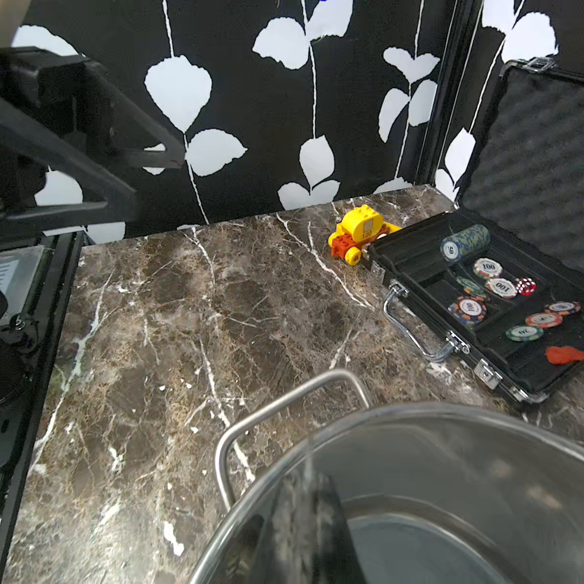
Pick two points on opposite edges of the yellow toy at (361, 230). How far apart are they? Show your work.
True size ≈ 9.6 cm
Endpoints: (332, 255), (380, 215)
Apparent size = sqrt((380 - 332)^2 + (255 - 215)^2) = 62 px
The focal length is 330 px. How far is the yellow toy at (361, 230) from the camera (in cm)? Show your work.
Distance = focal length * true size / apparent size = 330 * 9.6 / 62 = 51.1 cm
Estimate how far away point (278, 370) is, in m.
0.406
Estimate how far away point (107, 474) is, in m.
0.327
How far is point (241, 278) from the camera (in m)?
0.520
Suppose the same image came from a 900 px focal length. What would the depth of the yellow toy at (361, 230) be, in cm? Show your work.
Distance = focal length * true size / apparent size = 900 * 9.6 / 62 = 139.4 cm
